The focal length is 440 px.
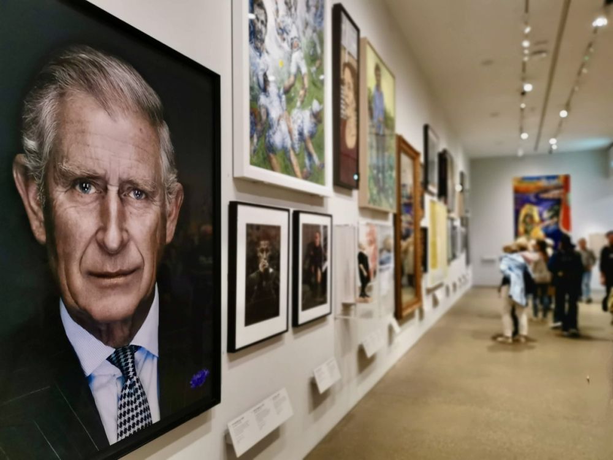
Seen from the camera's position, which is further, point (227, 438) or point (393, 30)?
point (393, 30)

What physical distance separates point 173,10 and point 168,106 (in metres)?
0.50

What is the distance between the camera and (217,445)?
2.42 m

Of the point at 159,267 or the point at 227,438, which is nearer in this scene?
the point at 159,267

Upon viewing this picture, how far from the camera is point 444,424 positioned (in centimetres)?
420

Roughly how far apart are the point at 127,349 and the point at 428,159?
307 inches

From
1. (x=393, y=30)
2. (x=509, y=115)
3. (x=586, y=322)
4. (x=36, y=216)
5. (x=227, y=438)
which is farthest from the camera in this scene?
(x=509, y=115)

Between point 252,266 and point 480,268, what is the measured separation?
58.9 ft

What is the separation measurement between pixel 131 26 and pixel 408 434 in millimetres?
3815

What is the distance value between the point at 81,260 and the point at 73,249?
0.18ft

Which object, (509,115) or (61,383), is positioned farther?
(509,115)

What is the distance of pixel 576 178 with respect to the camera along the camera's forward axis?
690 inches

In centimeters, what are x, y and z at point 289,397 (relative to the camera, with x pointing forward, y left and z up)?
(327, 13, -124)

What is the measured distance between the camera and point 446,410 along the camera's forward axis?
4566 millimetres

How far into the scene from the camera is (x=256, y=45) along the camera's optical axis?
2.77 metres

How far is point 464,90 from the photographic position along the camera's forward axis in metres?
10.1

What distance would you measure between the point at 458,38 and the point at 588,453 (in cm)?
627

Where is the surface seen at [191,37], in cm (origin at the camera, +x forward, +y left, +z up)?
(227, 59, 99)

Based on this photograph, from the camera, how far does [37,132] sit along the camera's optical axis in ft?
4.87

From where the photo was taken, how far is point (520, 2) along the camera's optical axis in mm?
6098

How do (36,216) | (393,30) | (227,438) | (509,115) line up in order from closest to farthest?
(36,216) → (227,438) → (393,30) → (509,115)

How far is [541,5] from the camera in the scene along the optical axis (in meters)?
6.21

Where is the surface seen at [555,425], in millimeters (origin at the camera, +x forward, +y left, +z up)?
(4191, -2367, -1859)
